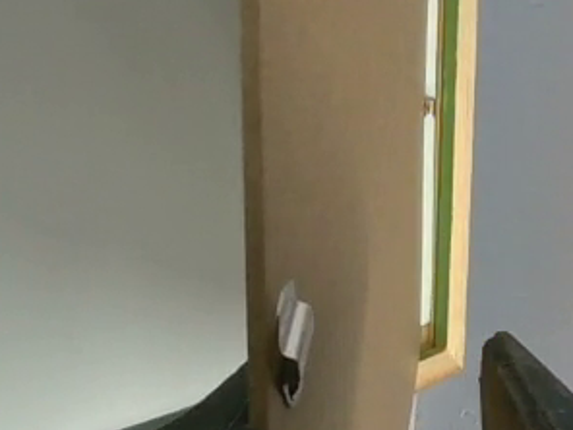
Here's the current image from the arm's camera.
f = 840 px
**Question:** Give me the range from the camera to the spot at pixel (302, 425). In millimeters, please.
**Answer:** approx. 115 millimeters

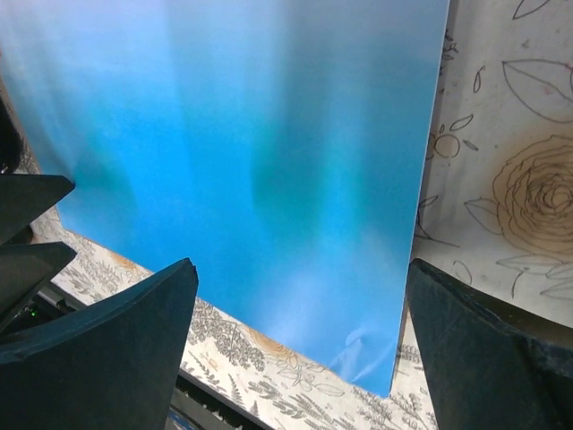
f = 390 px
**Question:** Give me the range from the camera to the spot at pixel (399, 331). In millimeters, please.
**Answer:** approx. 175 millimeters

